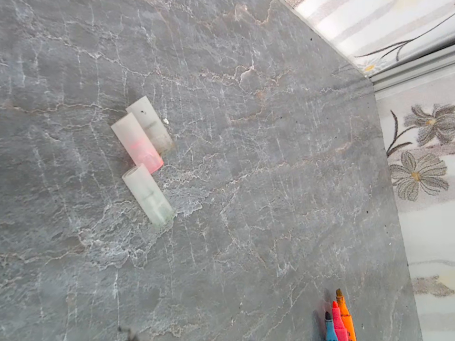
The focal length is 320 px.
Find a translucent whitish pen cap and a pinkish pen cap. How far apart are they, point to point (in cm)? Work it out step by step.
Translucent whitish pen cap: at (148, 194), depth ≈ 18.7 cm
Pinkish pen cap: at (129, 131), depth ≈ 18.8 cm
Offset across the image ≈ 3.7 cm
Depth offset = 18.8 - 18.7 = 0.1 cm
Straight-line distance = sqrt(offset across the image^2 + depth offset^2) = sqrt(3.7^2 + 0.1^2) = 3.7 cm
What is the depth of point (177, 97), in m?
0.240
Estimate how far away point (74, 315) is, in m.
0.156
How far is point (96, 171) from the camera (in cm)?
18.0
